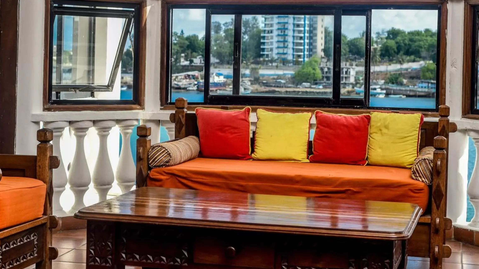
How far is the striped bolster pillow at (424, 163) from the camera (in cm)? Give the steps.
Endpoints: (429, 146), (426, 184)
Real span ≈ 25.3 cm
Apparent span = √((429 - 426)² + (184 - 146)²) = 38 px
Focal length ≈ 680 px
Depth = focal length · real span / apparent span = 680 · 25.3 / 38 = 452.7 cm
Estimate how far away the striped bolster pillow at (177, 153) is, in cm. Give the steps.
Endpoints: (147, 159), (199, 146)
Real span ≈ 38.5 cm
Apparent span = √((199 - 147)² + (159 - 146)²) = 54 px
Depth = focal length · real span / apparent span = 680 · 38.5 / 54 = 484.8 cm
